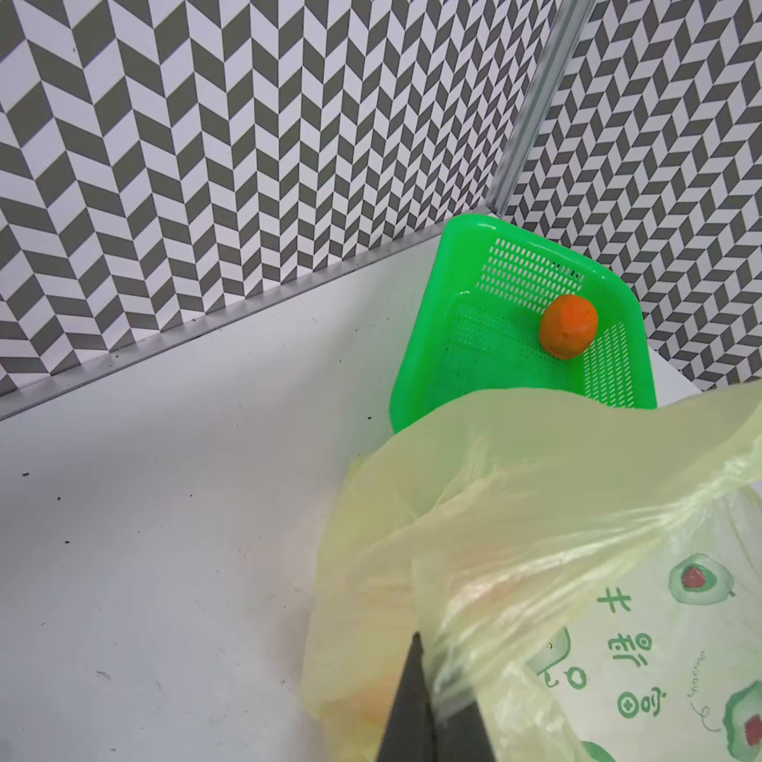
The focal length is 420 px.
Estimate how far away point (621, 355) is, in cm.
49.8
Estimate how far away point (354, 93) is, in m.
0.42
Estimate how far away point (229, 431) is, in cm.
41.1
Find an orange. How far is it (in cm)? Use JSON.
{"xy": [568, 321], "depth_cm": 53.2}
